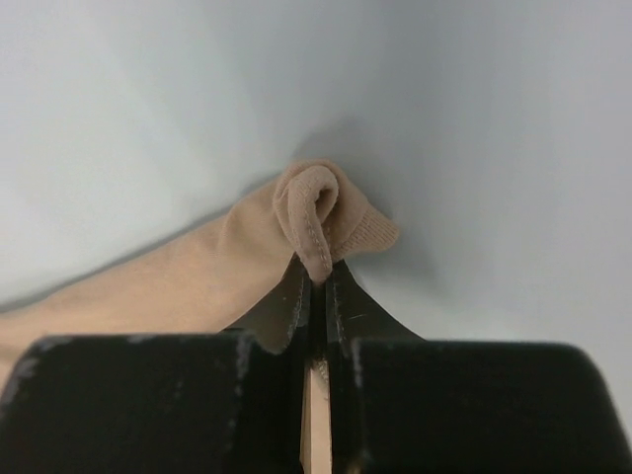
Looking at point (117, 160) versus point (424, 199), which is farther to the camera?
point (117, 160)

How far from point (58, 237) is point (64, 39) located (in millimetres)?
126

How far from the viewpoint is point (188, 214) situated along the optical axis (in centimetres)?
19.6

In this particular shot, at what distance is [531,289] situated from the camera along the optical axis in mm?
146

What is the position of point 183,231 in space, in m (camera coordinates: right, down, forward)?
(-0.069, -0.002, 0.203)

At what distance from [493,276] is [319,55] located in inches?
4.44

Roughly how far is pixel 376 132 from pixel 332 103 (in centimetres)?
2.1

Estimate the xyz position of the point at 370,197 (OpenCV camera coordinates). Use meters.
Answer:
(0.026, -0.016, 0.157)

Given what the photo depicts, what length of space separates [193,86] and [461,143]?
0.12 m

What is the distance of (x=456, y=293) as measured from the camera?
0.16 meters

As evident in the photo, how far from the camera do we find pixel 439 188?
0.14m

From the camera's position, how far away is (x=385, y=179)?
0.496 ft

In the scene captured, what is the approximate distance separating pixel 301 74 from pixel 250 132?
0.113 feet

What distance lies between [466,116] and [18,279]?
0.33 metres

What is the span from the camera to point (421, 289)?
0.16m

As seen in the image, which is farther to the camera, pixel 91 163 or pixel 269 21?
pixel 91 163

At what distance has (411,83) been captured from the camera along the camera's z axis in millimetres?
134

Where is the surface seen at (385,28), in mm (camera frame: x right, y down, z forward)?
(28, -74, 130)

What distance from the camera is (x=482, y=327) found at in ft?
0.52

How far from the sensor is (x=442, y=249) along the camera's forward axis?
0.503ft

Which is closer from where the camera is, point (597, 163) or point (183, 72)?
point (597, 163)
